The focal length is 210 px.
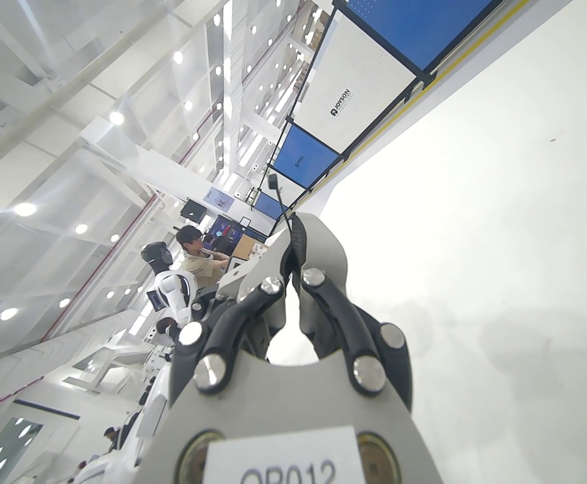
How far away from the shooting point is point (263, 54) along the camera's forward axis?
5126 mm

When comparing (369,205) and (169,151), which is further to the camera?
(169,151)

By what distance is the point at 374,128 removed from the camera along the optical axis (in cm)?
230.8

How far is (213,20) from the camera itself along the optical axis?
3.61 metres

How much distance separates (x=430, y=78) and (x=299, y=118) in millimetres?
1386

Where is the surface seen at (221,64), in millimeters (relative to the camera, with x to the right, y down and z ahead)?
(-1806, -3377, 4245)

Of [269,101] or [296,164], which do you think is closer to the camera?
[296,164]

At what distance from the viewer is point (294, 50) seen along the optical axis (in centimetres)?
554.5

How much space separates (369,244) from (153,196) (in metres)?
5.27

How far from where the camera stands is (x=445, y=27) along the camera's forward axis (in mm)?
1408

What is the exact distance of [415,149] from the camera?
38.5cm

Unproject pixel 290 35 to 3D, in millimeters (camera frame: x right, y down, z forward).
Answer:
(-449, -4998, 5336)

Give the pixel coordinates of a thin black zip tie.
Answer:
[279, 199]

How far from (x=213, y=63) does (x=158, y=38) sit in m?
1.08

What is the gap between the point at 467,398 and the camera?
0.501ft

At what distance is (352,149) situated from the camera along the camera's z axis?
8.610ft

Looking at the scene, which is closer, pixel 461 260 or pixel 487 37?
pixel 461 260

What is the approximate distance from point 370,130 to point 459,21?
1.04 metres
